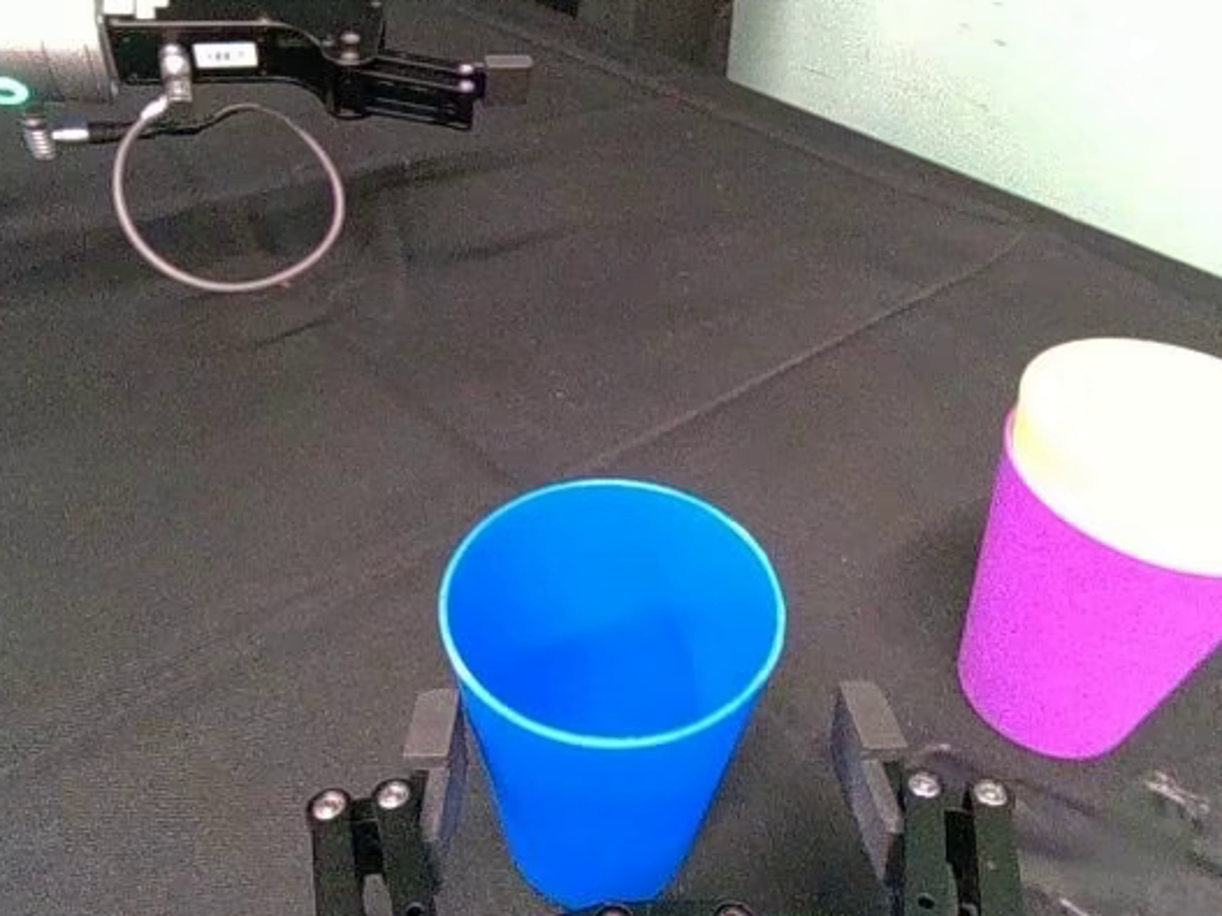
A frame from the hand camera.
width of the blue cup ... 0.06 m
